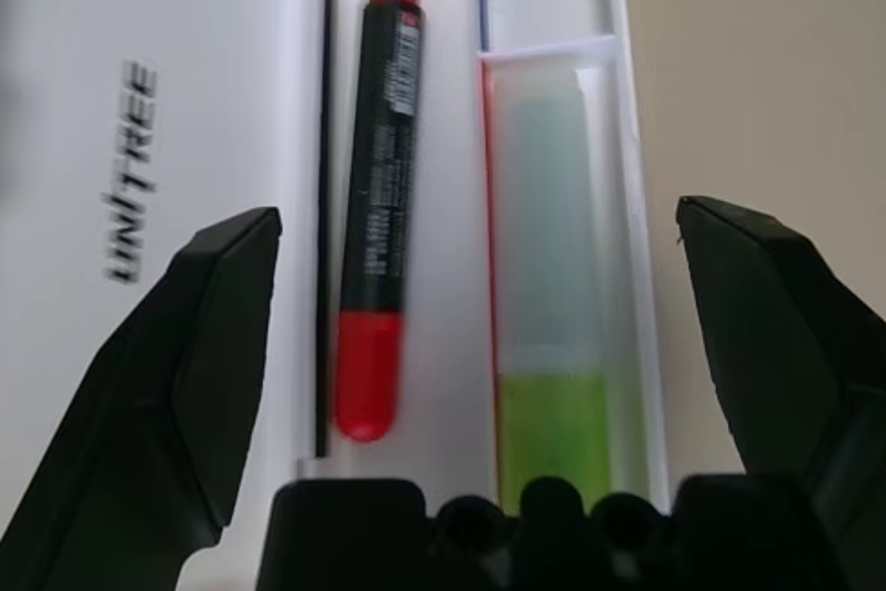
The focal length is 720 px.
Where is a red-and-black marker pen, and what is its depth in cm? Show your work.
Location: (385, 98)
Opposite edges: (348, 212), (407, 216)
Span in pixels = sqrt((407 - 348)^2 + (216 - 212)^2) = 59 px
Physical span: about 1.6 cm
Depth = focal length * physical span / span in pixels = 720 * 1.6 / 59 = 19.5 cm
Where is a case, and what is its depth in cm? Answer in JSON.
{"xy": [127, 80], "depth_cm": 17.1}
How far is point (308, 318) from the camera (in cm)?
19.0
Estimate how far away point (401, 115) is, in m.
0.20
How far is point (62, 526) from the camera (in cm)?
6.7
